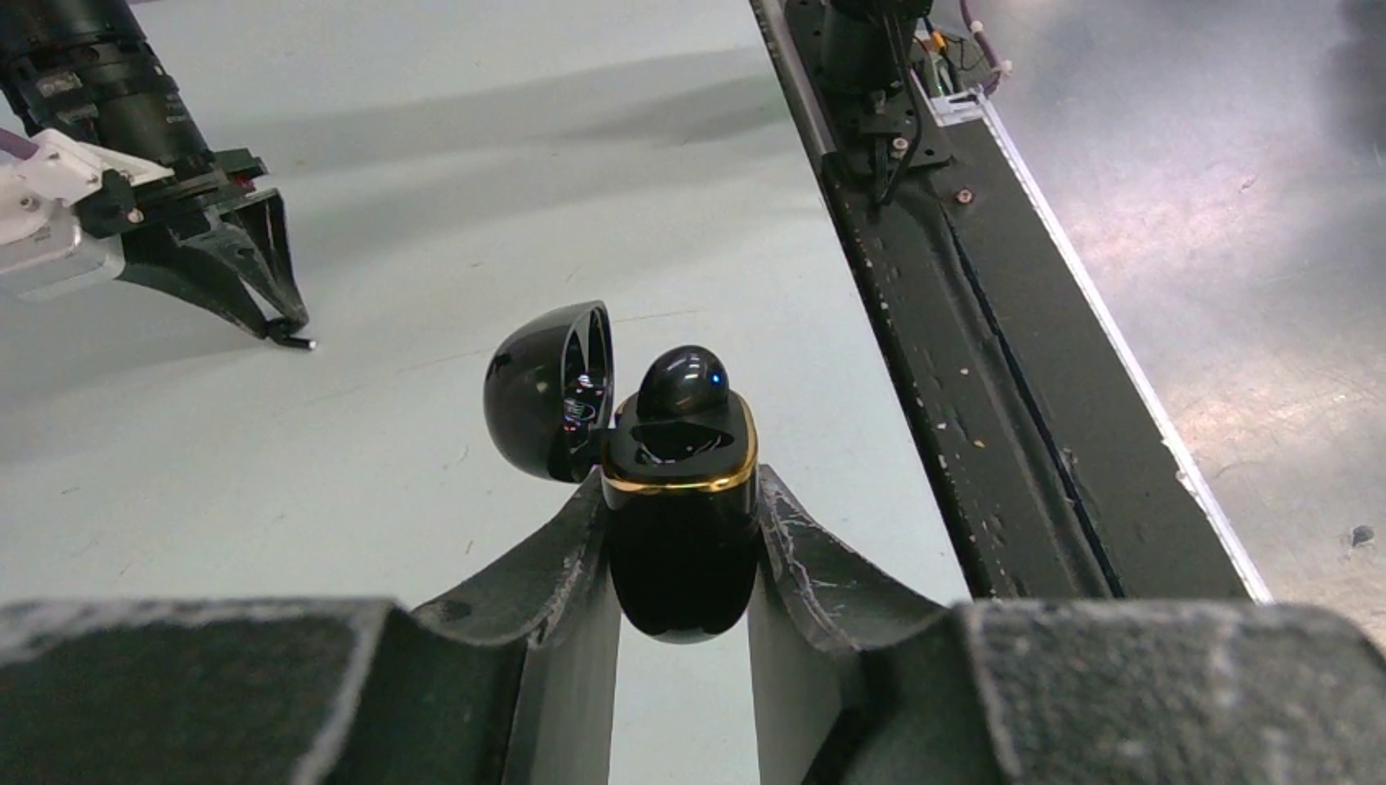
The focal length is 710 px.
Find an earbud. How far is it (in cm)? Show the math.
Pixel: (685, 385)
Edges: (640, 384), (725, 377)
Apparent size = √((725 − 640)² + (384 − 377)²) = 85 px
Real size ≈ 1.2 cm
Distance = focal length × real size / apparent size = 710 × 1.2 / 85 = 10.0 cm
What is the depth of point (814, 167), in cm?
48.9
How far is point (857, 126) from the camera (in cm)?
48.0
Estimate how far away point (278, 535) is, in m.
0.371
